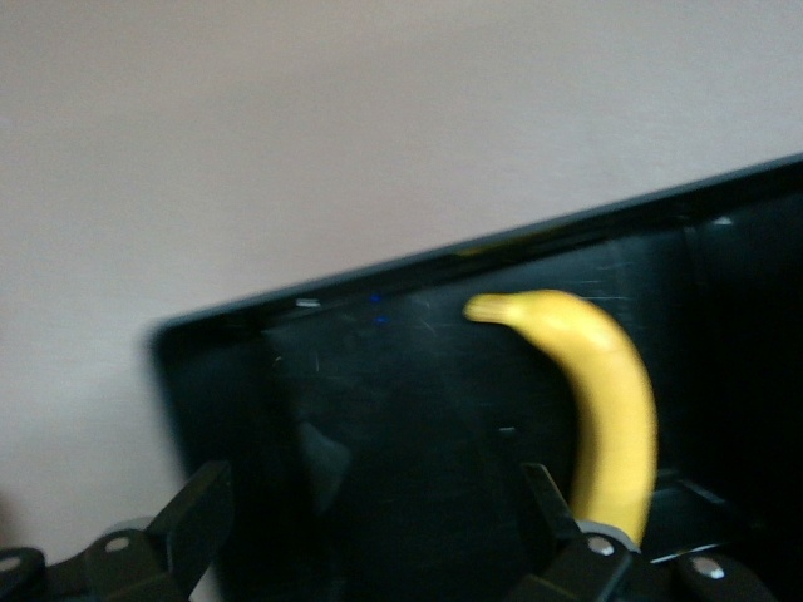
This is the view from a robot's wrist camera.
How far does the banana at (565, 325) sit from the gripper fingertips? Use centimetres.
=> 15 cm
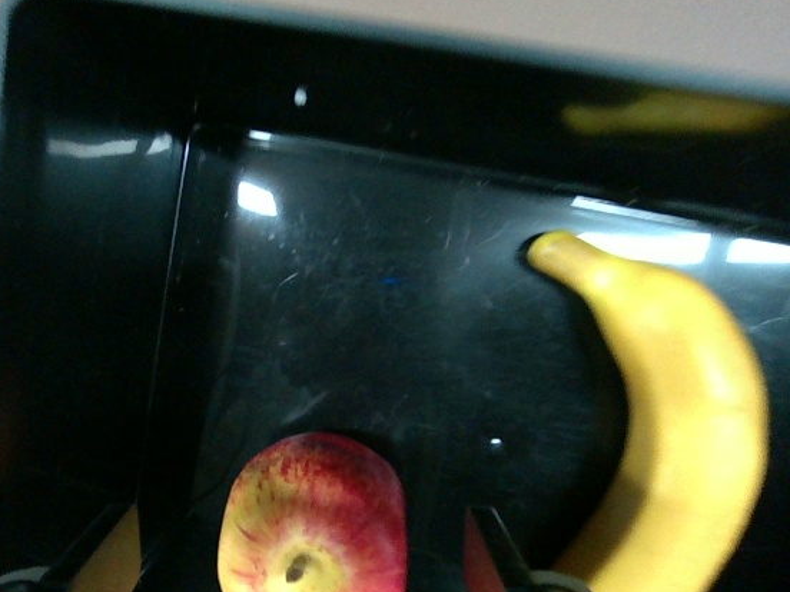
How far does the apple at (314, 541) sit from the gripper fingertips? Use centimetres.
=> 1 cm
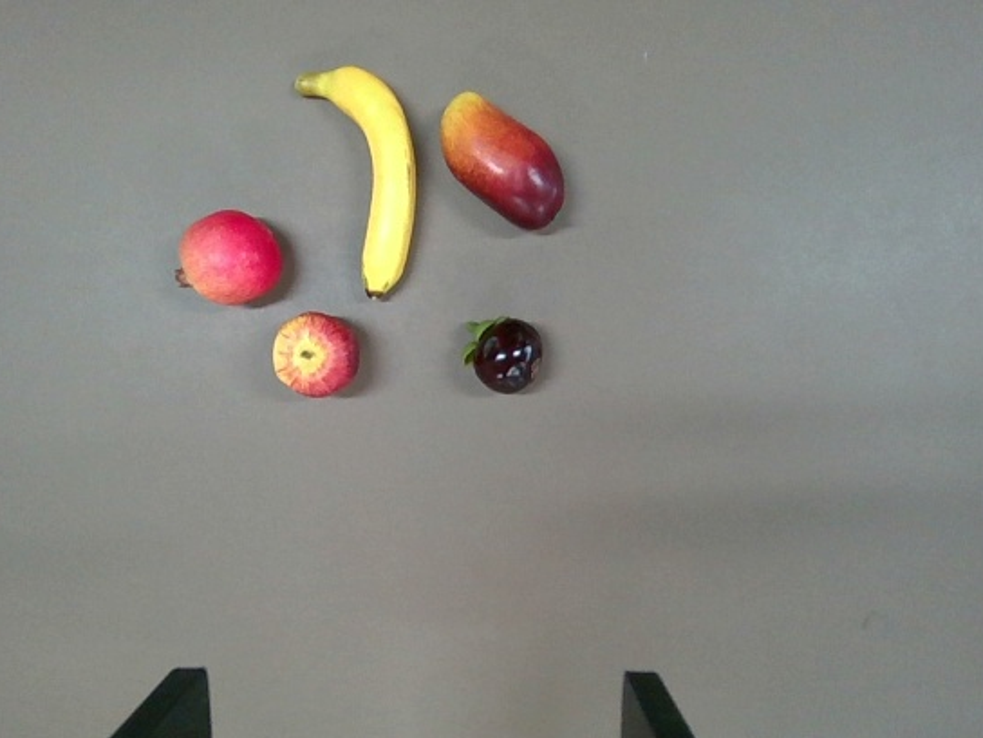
How far does the apple at (315, 344) sit from the gripper fingertips? Use centimetres.
=> 43 cm
